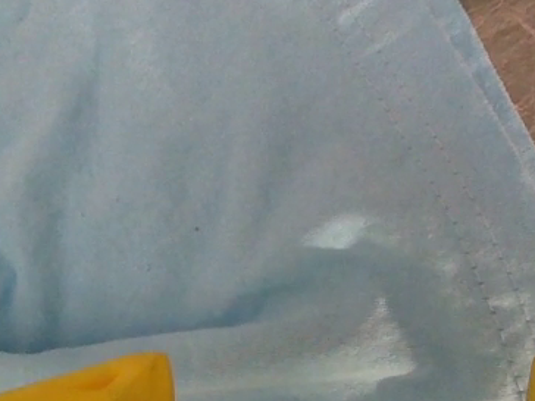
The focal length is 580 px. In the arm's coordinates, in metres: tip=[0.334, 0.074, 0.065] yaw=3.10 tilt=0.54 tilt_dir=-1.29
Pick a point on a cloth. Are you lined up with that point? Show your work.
Cloth: pixel (193, 115)
Spot straight below the gripper: (386, 318)
Error right in the image ≈ -0.051 m
Error up in the image ≈ 0.052 m
Image right, in the arm's axes = (cos(yaw), sin(yaw)) = (cos(3.10), sin(3.10)) = (-0.999, 0.042)
Image up, in the arm's axes = (-sin(yaw), cos(yaw)) = (-0.042, -0.999)
Move = error right * image right + error up * image up = -0.051 * (-0.999, 0.042) + 0.052 * (-0.042, -0.999) = (0.049, -0.054) m
Target = tip + move = (0.334, 0.074) + (0.049, -0.054) = (0.383, 0.020) m
Length of the move = sqrt(0.049^2 + (-0.054)^2) = 0.073 m
Lined up (within 0.02 m)? 0.073 >= 0.02, so no
